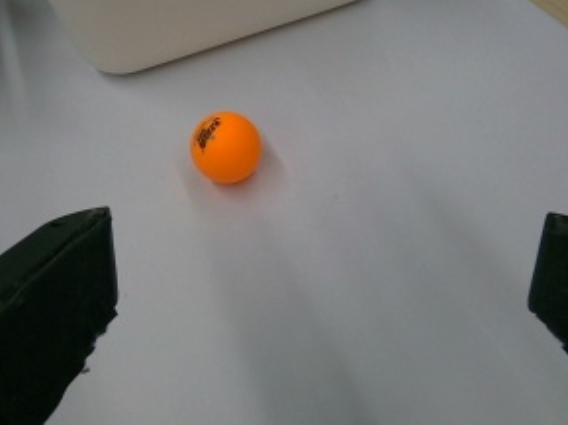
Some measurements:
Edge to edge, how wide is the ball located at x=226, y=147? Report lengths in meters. 0.038
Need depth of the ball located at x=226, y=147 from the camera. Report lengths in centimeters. 22.8
